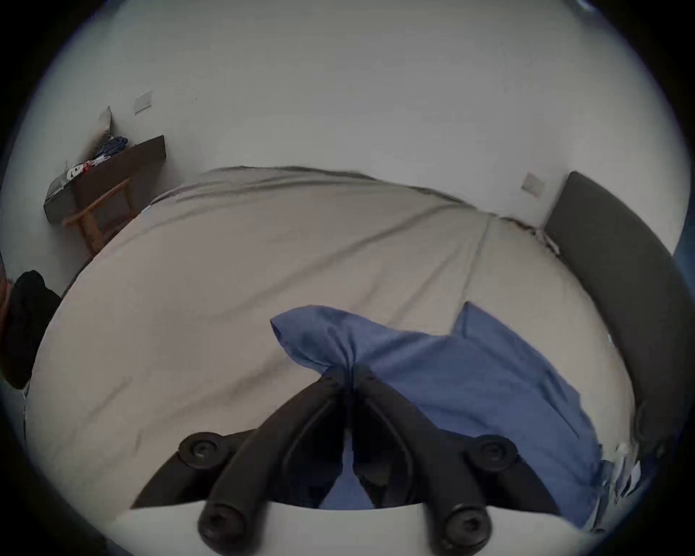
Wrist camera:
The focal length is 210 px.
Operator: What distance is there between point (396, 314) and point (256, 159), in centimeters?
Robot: Best guess: 90.1 cm.
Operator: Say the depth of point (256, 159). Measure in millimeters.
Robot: Point (256, 159) sits about 775 mm away.
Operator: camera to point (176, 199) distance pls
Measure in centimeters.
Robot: It's roughly 49.4 cm from the lens.
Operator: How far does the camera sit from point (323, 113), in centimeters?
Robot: Point (323, 113) sits about 64.7 cm away.
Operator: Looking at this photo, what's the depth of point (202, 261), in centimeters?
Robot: Roughly 32.4 cm.
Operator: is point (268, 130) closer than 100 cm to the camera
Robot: yes
